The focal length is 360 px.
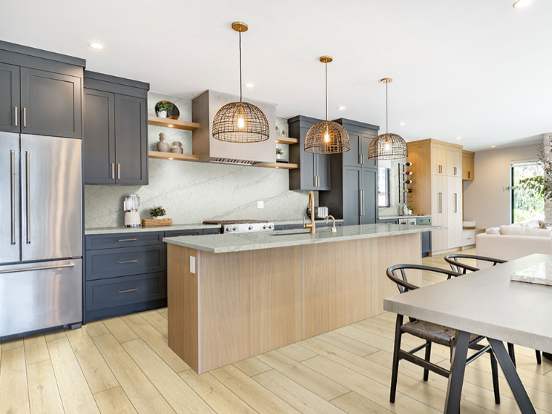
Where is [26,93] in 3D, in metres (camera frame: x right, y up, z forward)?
(-2.22, 1.02, 3.40)

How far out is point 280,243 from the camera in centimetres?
249

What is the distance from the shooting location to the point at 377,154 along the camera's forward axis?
3.94 metres

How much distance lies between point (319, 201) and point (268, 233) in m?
3.18

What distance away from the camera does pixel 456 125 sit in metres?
6.15

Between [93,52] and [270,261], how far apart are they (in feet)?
8.41

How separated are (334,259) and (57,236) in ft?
8.43

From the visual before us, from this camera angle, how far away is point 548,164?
1.63m

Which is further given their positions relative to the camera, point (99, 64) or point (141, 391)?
point (99, 64)

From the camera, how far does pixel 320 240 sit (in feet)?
8.89

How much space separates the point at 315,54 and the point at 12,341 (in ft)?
12.2

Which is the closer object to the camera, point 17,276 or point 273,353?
point 273,353

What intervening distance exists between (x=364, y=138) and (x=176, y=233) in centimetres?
365

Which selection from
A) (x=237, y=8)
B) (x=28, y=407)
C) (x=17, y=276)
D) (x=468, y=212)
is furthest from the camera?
(x=468, y=212)

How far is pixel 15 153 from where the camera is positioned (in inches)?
130

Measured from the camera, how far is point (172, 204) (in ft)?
15.8

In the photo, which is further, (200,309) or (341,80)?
(341,80)

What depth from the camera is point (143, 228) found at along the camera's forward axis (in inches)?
159

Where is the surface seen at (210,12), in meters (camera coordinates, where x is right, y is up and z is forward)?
(-0.48, 1.45, 2.71)

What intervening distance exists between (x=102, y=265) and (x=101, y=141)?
1.33 m

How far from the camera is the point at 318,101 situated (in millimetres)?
4880

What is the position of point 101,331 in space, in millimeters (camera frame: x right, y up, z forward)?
(-1588, -1149, 3409)

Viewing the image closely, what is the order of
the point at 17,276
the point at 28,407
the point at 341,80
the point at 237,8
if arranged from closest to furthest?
the point at 28,407 → the point at 237,8 → the point at 17,276 → the point at 341,80
